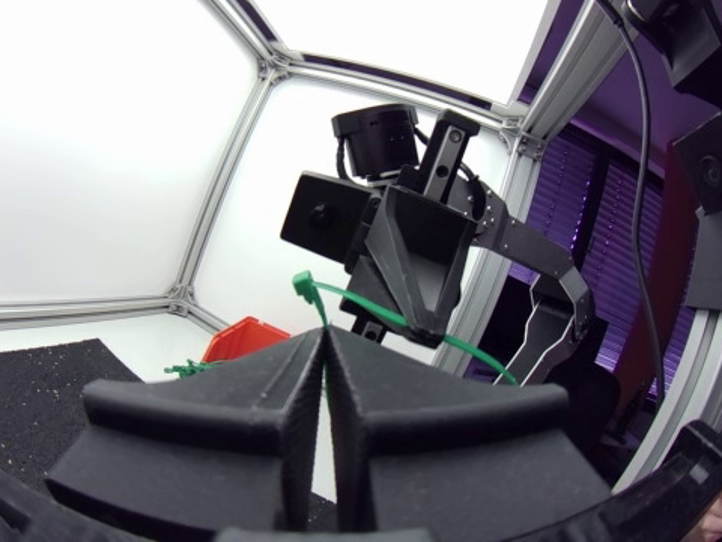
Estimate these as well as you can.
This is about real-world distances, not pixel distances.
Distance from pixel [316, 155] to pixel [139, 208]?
approximately 46.2 centimetres
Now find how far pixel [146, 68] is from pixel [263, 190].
approximately 44.5 centimetres
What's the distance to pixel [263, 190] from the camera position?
approximately 85.9 centimetres
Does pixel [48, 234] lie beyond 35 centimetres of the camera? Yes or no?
yes
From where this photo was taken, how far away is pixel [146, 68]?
approximately 48.8 centimetres
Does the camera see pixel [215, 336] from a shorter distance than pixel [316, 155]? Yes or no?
yes
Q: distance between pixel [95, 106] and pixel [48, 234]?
approximately 25.8 centimetres
